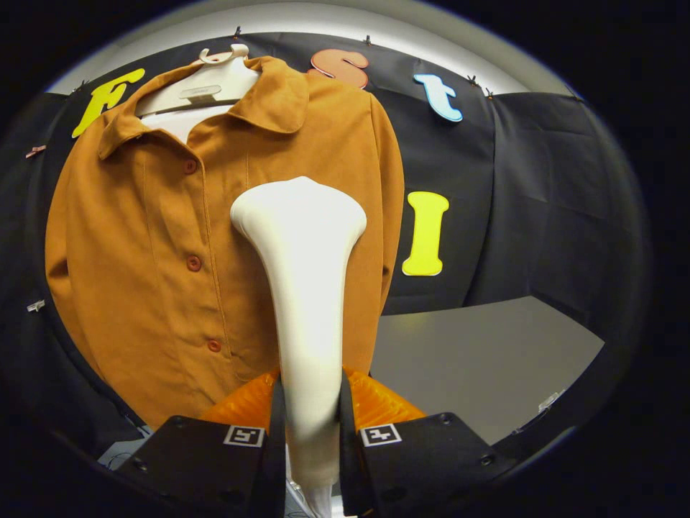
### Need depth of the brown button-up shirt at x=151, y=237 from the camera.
15.9 centimetres

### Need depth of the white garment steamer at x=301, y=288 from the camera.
12.3 centimetres

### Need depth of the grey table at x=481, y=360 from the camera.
26.0 centimetres

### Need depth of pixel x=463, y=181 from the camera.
73.8 centimetres

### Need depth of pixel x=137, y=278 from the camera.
16.0 centimetres

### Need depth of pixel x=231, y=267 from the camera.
18.7 centimetres

